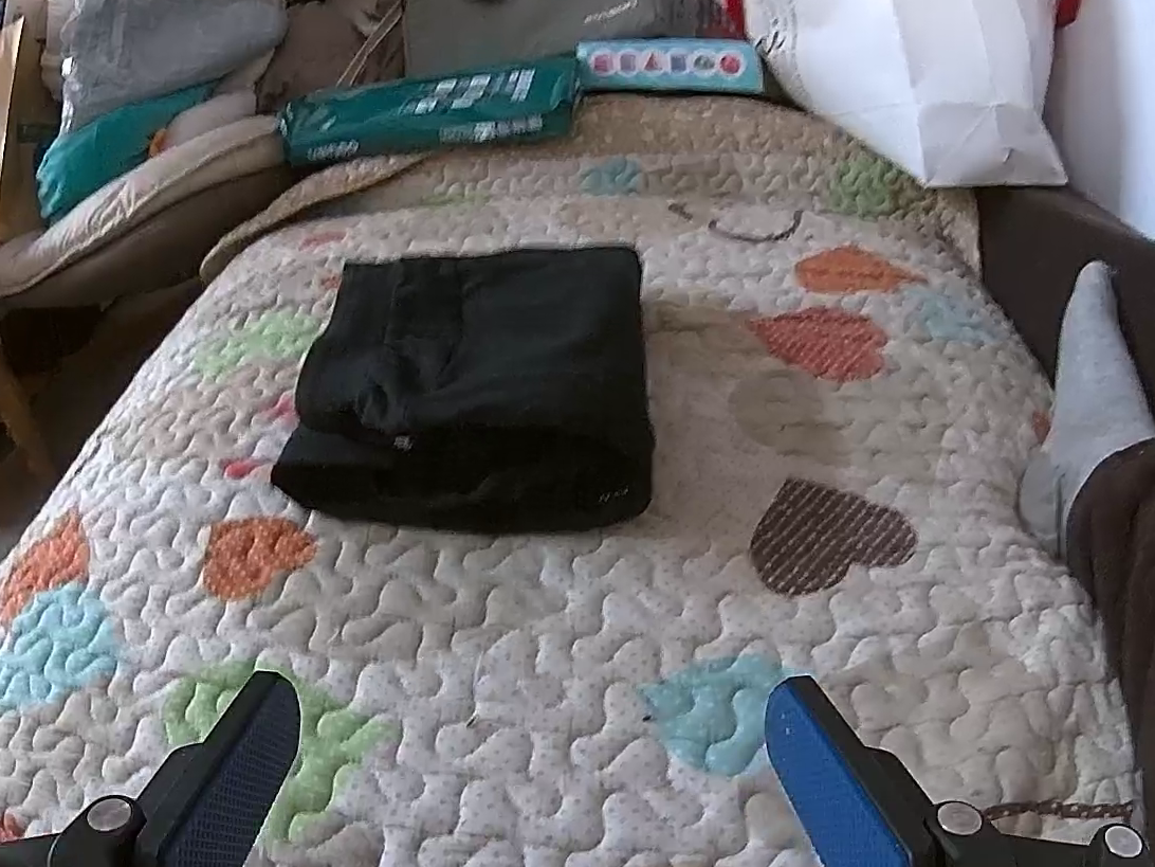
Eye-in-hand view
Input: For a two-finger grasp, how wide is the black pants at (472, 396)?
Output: I'd estimate 16.5 centimetres.
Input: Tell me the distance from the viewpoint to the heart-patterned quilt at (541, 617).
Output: That's 26.4 centimetres.
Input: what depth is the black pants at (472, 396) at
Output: Close to 26.8 centimetres.
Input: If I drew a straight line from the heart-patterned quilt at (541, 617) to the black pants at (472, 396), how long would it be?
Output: approx 9.6 centimetres
